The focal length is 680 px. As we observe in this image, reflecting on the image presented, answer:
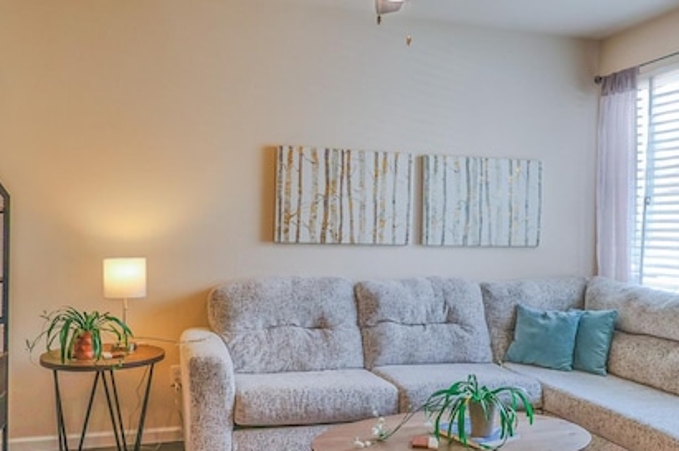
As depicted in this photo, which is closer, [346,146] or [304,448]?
[304,448]

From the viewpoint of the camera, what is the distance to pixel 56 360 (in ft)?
11.4

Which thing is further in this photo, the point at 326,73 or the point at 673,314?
the point at 326,73

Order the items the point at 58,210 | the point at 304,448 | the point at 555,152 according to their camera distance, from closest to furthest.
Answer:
1. the point at 304,448
2. the point at 58,210
3. the point at 555,152

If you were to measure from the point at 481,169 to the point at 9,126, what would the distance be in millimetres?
2850

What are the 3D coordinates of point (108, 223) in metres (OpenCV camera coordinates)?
(-1.32, -0.01, 4.09)

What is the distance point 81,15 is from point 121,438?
2418 millimetres

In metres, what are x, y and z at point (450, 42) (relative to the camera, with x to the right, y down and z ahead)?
(0.75, -1.23, 4.60)

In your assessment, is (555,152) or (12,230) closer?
(12,230)

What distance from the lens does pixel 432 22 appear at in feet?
14.9

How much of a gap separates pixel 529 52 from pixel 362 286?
2.06 metres

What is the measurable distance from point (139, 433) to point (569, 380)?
230 cm

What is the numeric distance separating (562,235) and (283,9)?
2.44 metres

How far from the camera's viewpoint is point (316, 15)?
4.37 metres

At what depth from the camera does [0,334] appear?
3959mm

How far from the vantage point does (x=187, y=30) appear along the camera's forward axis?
13.8 ft

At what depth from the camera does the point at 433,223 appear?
450cm

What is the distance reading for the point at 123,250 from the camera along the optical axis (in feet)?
13.5

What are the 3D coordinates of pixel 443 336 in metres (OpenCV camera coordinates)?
(0.63, 0.67, 4.11)

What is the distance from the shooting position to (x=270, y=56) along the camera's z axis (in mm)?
4316

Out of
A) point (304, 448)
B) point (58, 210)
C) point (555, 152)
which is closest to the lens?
point (304, 448)

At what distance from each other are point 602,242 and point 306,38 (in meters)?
2.44

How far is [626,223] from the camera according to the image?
4.45 metres
